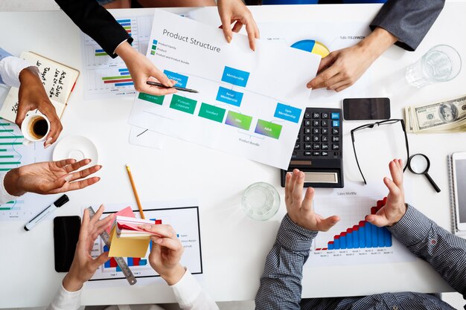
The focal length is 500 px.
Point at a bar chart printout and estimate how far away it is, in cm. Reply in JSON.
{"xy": [354, 235], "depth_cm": 118.3}
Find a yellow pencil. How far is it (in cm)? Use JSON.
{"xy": [135, 192], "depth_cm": 118.7}
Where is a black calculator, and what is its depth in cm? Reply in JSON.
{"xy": [319, 149], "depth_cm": 117.7}
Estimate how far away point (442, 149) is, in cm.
119.1
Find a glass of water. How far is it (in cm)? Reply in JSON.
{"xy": [435, 67], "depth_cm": 118.6}
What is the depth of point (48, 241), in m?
1.20
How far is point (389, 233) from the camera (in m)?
1.19
